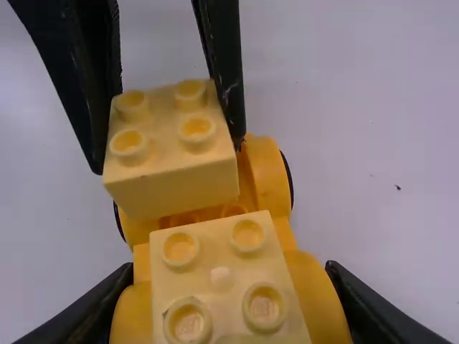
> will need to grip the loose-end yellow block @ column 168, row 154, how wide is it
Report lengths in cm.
3.1 cm.
